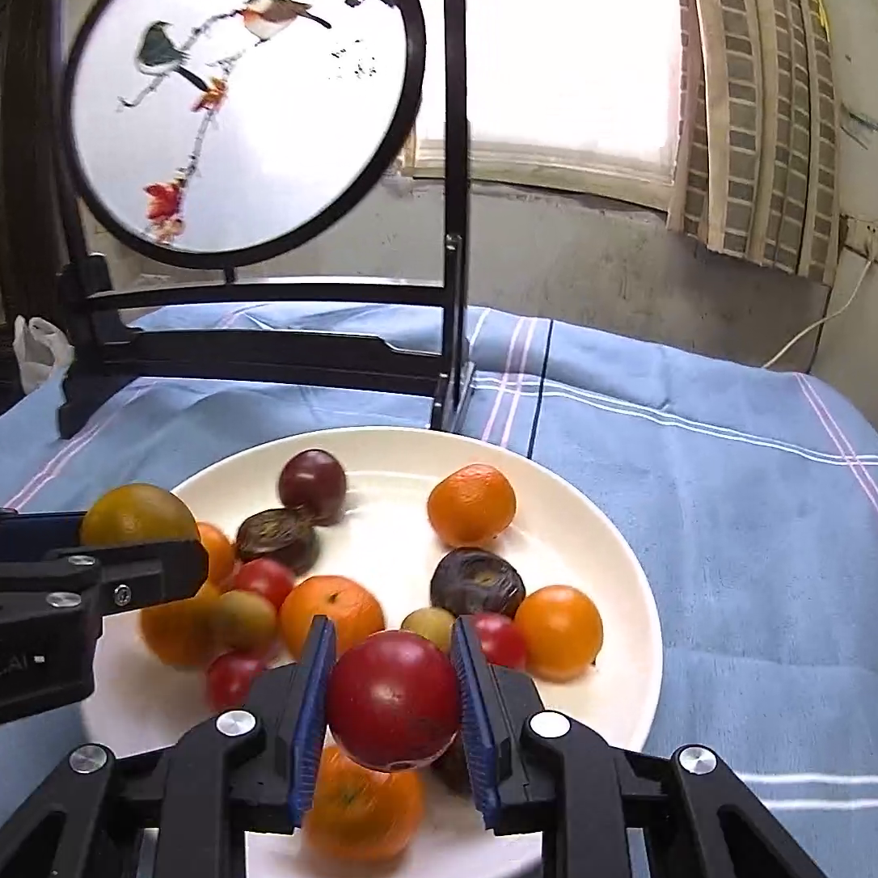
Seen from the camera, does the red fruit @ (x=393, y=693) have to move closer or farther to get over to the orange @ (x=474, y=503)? farther
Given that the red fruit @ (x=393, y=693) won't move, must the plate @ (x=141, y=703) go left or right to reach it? right
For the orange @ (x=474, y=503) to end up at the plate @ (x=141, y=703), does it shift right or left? left
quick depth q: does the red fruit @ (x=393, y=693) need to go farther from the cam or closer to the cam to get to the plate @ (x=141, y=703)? farther
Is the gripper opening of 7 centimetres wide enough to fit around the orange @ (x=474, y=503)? yes
